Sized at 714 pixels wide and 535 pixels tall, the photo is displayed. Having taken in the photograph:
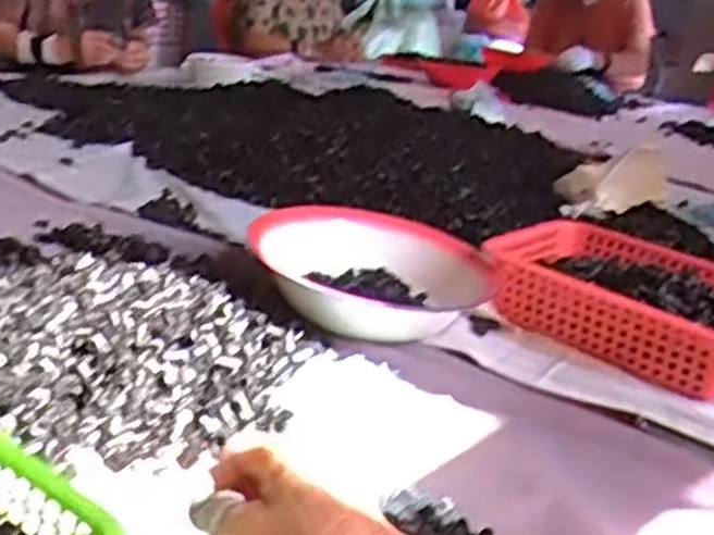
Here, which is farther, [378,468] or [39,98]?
[39,98]

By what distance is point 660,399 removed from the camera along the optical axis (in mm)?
807

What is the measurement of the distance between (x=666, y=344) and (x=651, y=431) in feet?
0.401

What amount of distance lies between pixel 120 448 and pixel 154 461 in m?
0.027

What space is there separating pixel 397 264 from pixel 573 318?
0.214m

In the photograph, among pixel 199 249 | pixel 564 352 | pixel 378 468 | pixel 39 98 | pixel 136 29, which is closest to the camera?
pixel 378 468

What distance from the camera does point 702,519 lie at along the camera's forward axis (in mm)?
653

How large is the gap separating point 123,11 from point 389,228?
196.2 centimetres

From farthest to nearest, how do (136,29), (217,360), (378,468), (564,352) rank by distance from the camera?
(136,29)
(564,352)
(217,360)
(378,468)

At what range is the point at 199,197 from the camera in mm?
1276

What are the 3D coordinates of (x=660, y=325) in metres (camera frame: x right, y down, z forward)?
(0.299, 0.057, 0.838)

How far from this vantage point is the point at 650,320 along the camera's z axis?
0.844m

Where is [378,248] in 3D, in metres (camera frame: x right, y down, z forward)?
(0.025, -0.023, 1.010)

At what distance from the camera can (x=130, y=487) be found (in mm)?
601

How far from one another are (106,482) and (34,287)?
245 millimetres

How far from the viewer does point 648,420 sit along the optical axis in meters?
0.770

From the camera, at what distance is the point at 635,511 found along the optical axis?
660 mm

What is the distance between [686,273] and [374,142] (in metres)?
0.574

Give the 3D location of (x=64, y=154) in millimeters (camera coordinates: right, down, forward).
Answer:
(-509, -196, 1497)

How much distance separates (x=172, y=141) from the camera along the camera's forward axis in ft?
5.509

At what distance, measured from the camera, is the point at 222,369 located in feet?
2.334

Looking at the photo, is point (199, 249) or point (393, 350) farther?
point (199, 249)

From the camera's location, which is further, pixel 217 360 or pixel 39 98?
pixel 39 98
